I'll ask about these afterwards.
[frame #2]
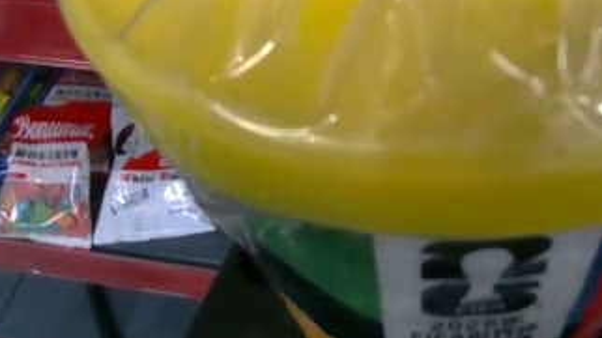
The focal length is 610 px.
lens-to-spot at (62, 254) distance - 73.7 cm
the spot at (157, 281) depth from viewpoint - 72.9 cm
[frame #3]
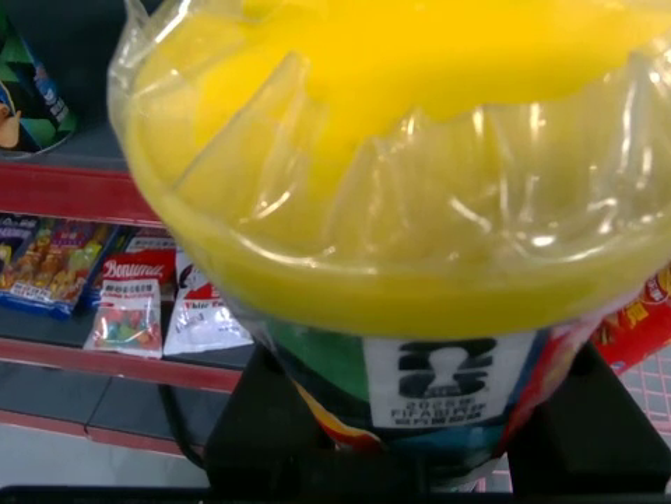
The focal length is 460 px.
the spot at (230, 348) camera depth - 69.9 cm
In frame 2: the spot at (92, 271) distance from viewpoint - 74.5 cm
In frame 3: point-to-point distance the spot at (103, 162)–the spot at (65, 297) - 50.9 cm
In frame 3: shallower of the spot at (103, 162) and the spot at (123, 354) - The spot at (103, 162)
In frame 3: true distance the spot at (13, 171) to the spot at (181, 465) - 89.5 cm
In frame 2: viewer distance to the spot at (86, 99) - 78.3 cm
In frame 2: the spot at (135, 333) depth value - 111.0 cm
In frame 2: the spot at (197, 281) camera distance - 71.5 cm
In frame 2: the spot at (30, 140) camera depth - 76.1 cm
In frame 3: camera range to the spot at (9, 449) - 114.2 cm
